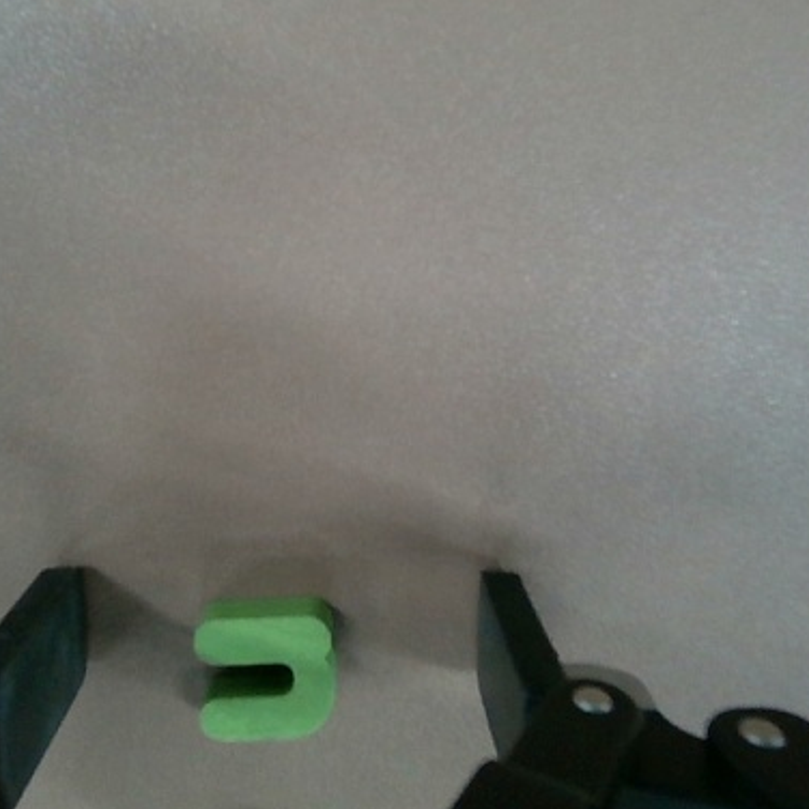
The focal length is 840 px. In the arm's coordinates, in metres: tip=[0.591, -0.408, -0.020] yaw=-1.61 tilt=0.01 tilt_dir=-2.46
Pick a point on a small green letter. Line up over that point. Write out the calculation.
Small green letter: at (263, 670)
Where the gripper would land: (279, 632)
Offset right in the image ≈ -0.002 m
Offset up in the image ≈ 0.000 m
Image right, in the arm's axes = (cos(yaw), sin(yaw)) = (cos(-1.61), sin(-1.61)) = (-0.039, -0.999)
Image up, in the arm's axes = (-sin(yaw), cos(yaw)) = (0.999, -0.039)
Move = offset right × image right + offset up × image up = -0.002 × (-0.039, -0.999) + 0.000 × (0.999, -0.039) = (0.000, 0.002) m
Target = tip + move = (0.591, -0.408) + (0.000, 0.002) = (0.591, -0.406) m
Length of the move = √(0.000² + 0.002²) = 0.002 m
Lined up to begin with (within 0.02 m)? 0.002 < 0.02, so yes
